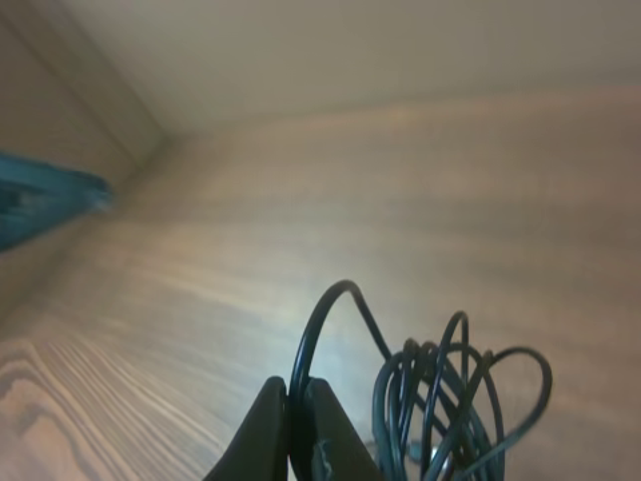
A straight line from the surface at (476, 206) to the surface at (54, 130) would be 835 millimeters long.
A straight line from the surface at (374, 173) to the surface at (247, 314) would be 254 millimeters long.
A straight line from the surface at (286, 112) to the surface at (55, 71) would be 493 millimeters long.
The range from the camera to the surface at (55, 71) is 853 millimeters.
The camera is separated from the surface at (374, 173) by 596 millimeters.
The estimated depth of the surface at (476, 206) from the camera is 480 millimeters.
